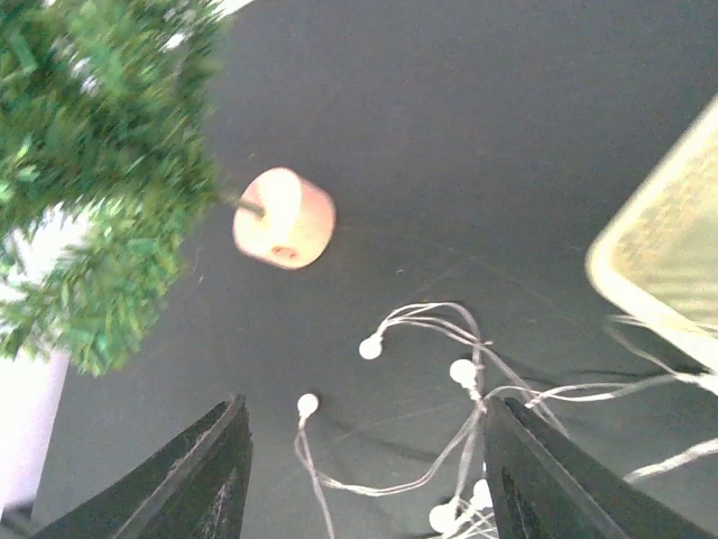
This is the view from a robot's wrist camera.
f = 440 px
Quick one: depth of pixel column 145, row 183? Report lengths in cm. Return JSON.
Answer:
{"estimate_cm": 26.7}
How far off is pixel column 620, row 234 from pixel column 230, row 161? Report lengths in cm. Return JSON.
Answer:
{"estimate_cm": 44.4}
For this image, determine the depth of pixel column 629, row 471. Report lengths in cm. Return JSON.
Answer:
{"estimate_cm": 24.0}
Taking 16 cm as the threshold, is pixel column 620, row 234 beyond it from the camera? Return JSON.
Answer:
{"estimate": true}
